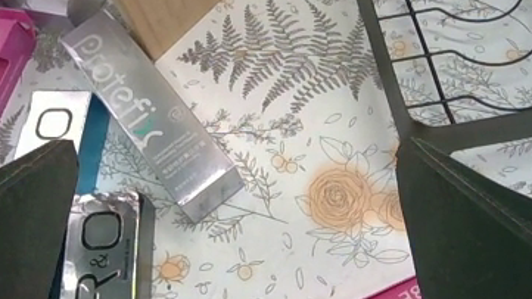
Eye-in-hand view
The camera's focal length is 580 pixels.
Q: left or right for the silver charcoal toothpaste box at pixel column 198, row 174
A: left
Q: Estimate the distance from the camera to the silver charcoal toothpaste box at pixel column 198, row 174.
A: 14.3 inches
